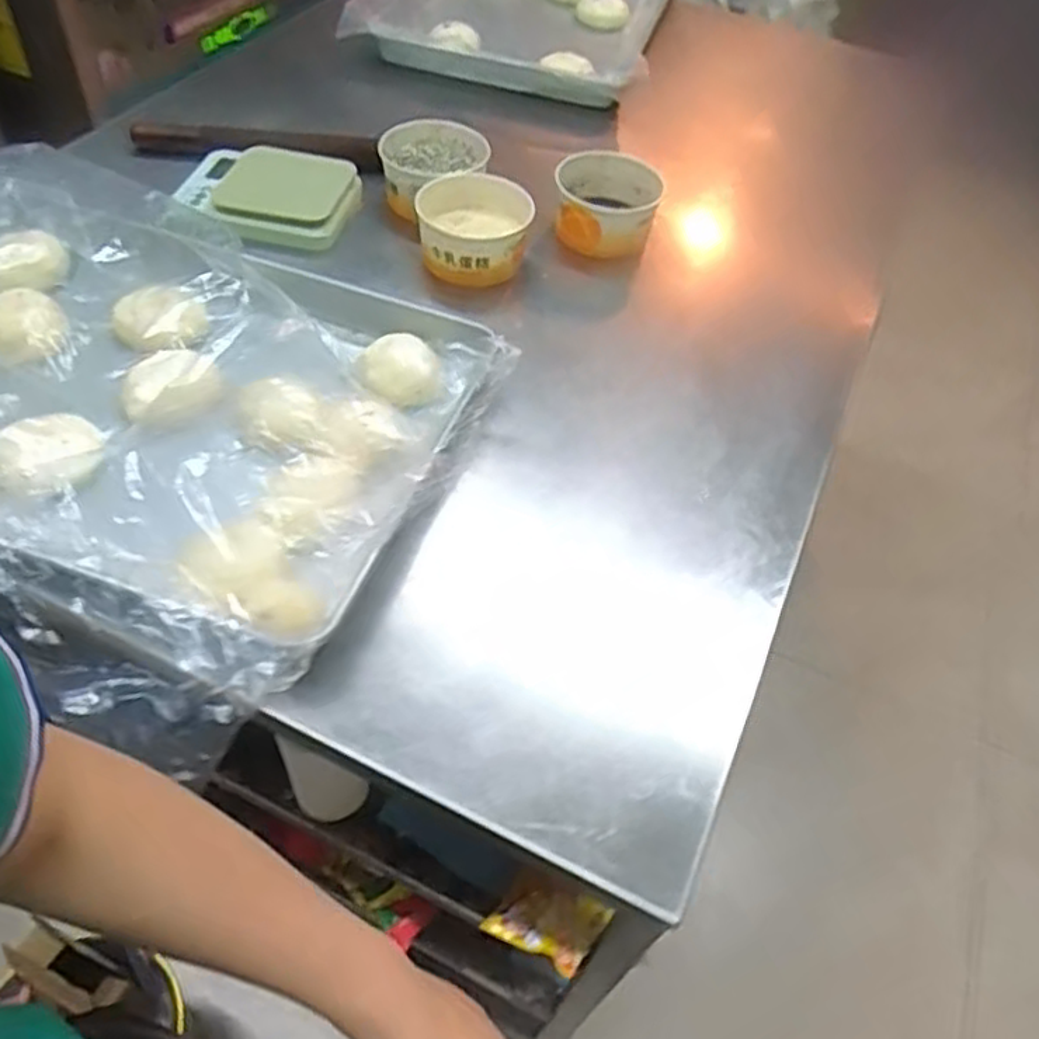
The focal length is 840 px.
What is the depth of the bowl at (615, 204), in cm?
103.1
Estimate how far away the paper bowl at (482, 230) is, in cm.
96.6
